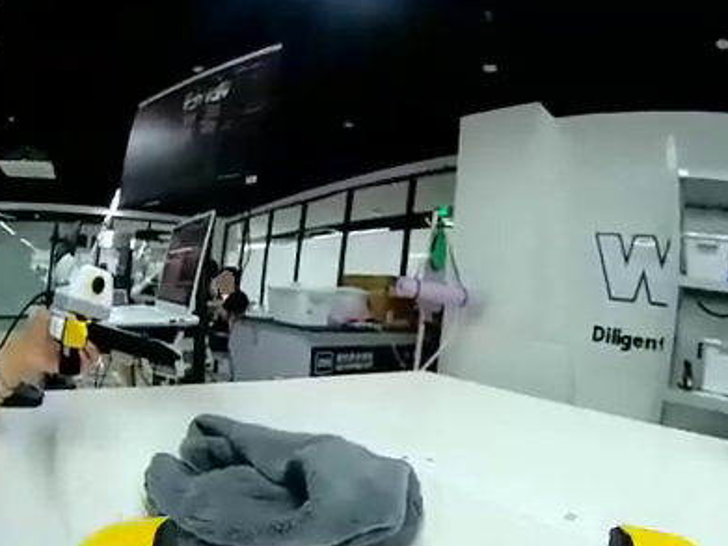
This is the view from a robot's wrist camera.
What's the distance from my viewpoint to the towel at 283,492?
Answer:
About 0.24 m.
Please report the distance between the lens and point 256,530.
Answer:
About 0.20 m.
Please identify which of point 432,284 and point 358,228 is nearest the camera.
Answer:
Point 432,284.
How far is point 576,131 from me, looking through this camera?
Answer:
About 2.43 m.
Depth of point 483,345 from the viewer?
Answer:
About 2.64 m.
Is the camera more than 5 m away from point 635,196? Answer yes or no.
Answer:
No.
Find the distance between point 650,289 and the camera.
Answer:
About 1.99 m.
